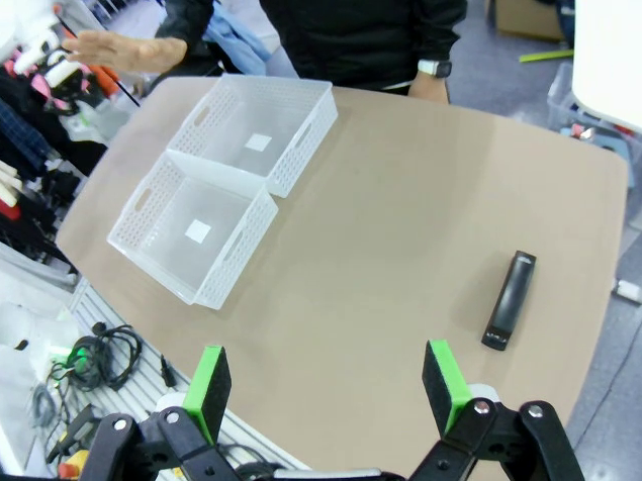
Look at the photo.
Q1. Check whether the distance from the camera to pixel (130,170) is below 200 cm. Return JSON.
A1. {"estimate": true}

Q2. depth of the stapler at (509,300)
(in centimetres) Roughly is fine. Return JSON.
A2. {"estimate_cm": 37}

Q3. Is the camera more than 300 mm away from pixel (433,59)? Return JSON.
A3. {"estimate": true}

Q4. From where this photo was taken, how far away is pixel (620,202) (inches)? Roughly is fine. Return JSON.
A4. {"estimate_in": 16}

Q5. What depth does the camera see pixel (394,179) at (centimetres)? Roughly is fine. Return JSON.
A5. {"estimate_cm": 55}

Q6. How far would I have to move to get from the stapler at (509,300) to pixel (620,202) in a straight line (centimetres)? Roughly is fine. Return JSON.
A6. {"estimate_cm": 26}

